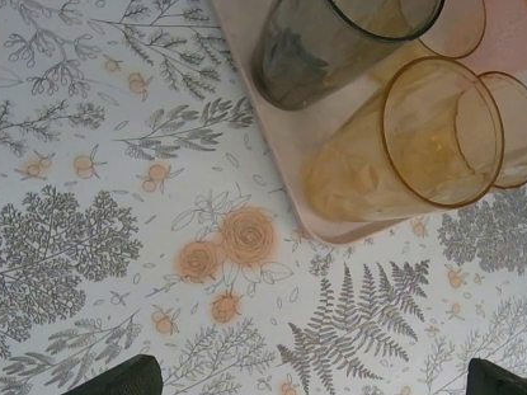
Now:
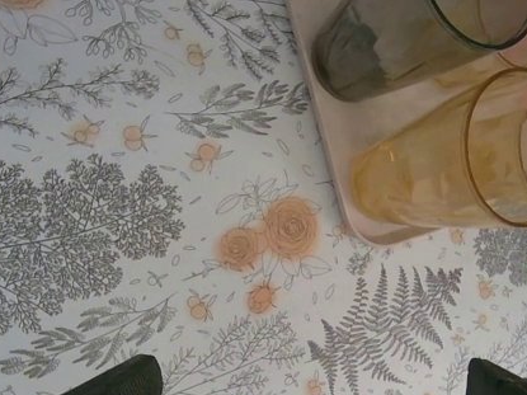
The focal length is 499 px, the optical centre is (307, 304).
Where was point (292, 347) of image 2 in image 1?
[262, 352]
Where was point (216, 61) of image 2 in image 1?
[158, 87]
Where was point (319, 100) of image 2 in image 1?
[262, 112]
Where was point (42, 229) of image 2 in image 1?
[4, 260]
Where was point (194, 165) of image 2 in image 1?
[146, 186]
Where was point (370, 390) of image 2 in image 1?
[346, 388]
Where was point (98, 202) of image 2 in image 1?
[56, 230]
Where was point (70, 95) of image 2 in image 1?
[20, 134]
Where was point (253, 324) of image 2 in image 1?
[220, 333]
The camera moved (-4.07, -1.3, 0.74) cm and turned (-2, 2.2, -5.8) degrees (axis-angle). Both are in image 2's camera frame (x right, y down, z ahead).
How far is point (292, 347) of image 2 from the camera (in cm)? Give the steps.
Same point in image 1: (262, 352)
Lens distortion: small
Corrected for the turn = (262, 352) rotated by (2, -2.2, 5.8) degrees = (239, 329)
Shift in x = 239 - 292 = -53 px
Pixels from centre = 239 - 307 = -68 px
Depth = (focal length * move right - pixels from centre * move ahead) / shift = (499 * (-4.07) - (-68) * 0.74) / (-53) = (-2030.93 - (-50.32)) / (-53) = -1980.61 / (-53) = 37.4 cm
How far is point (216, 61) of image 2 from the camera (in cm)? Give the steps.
Same point in image 1: (158, 87)
Lens distortion: small
Corrected for the turn = (158, 87) rotated by (2, -2.2, 5.8) degrees = (159, 48)
Shift in x = 159 - 216 = -57 px
Pixels from centre = 159 - 307 = -148 px
Depth = (focal length * move right - pixels from centre * move ahead) / shift = (499 * (-4.07) - (-148) * 0.74) / (-57) = (-2030.93 - (-109.52)) / (-57) = -1921.41 / (-57) = 33.7 cm
